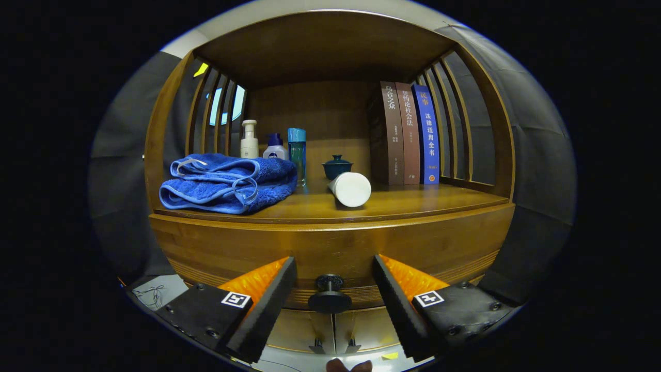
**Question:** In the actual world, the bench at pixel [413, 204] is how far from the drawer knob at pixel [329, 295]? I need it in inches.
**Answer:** approx 5.4 in

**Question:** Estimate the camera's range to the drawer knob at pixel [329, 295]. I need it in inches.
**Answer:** About 4.0 in from the camera.

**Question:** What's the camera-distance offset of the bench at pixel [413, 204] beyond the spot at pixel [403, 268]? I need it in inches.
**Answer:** I'd say 2.7 in.

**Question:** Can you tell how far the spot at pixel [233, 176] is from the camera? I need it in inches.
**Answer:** Depth: 6.7 in.

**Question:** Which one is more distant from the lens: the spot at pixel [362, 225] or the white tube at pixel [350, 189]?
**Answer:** The white tube at pixel [350, 189] lies farther out.

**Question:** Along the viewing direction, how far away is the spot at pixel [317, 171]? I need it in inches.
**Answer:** About 19.4 in from the camera.

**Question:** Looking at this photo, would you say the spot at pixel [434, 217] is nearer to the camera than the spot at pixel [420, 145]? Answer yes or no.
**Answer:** yes

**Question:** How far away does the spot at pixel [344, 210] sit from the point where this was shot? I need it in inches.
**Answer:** Roughly 6.5 in.

